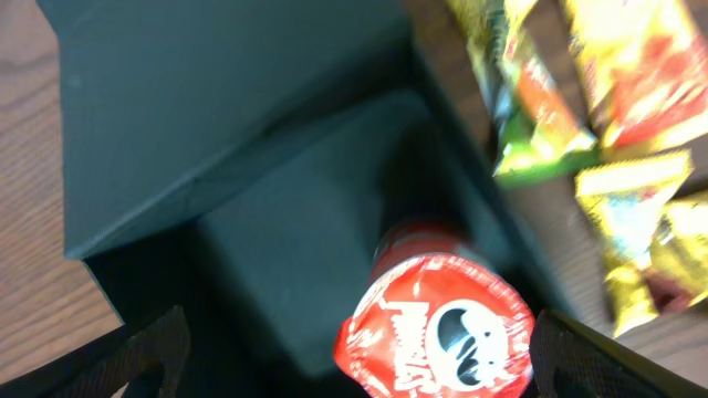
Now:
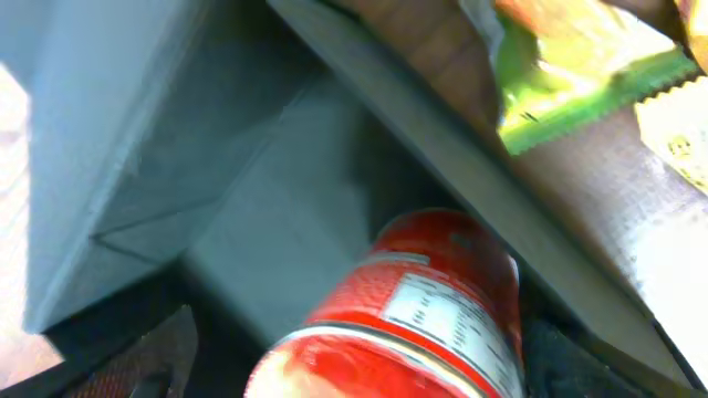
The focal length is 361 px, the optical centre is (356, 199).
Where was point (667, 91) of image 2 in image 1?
[593, 169]
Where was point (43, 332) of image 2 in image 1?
[82, 259]
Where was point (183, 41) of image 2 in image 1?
[350, 63]
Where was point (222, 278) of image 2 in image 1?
[230, 247]
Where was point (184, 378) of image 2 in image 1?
on the gripper
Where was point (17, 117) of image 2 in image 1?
[28, 53]
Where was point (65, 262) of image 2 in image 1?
[152, 196]
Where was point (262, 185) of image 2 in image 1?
[297, 174]
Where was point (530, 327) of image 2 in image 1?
on the gripper
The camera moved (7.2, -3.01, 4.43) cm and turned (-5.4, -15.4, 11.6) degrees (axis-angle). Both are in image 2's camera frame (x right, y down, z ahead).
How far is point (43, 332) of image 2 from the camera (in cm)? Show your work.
Same point in image 1: (82, 259)
Lens distortion: small
Without the rotation = (82, 259) rotated by (5.4, 15.4, -11.6) degrees = (225, 255)
Shift in x = 225 - 43 = 182 px
Pixels from centre = 225 - 356 = -131 px
Depth = (focal length * move right - pixels from centre * move ahead) / shift = (361 * 7.2 - (-131) * 4.43) / 182 = (2599.2 - (-580.33)) / 182 = 3179.53 / 182 = 17.5 cm
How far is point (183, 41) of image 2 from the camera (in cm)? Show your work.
Same point in image 1: (350, 63)
Lens distortion: small
Without the rotation = (350, 63) rotated by (5.4, 15.4, -11.6) degrees = (417, 13)
Shift in x = 417 - 183 = 234 px
Pixels from centre = 417 - 356 = 61 px
Depth = (focal length * move right - pixels from centre * move ahead) / shift = (361 * 7.2 - 61 * 4.43) / 234 = (2599.2 - 270.23) / 234 = 2328.97 / 234 = 10.0 cm
